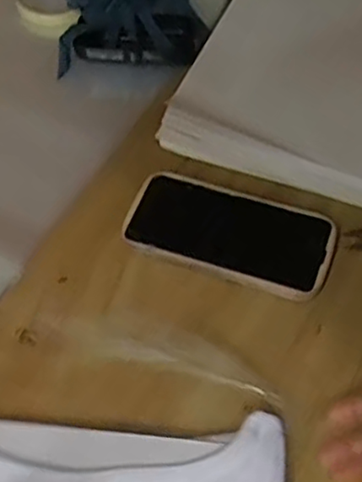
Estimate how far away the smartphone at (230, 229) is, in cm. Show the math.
Edges: (132, 205), (331, 265)
Actual size across the line of sight ≈ 16.3 cm
Size in the image = √((331 - 132)² + (265 - 205)²) = 208 px
Focal length ≈ 660 px
Depth = focal length × actual size / size in the image = 660 × 16.3 / 208 = 51.7 cm
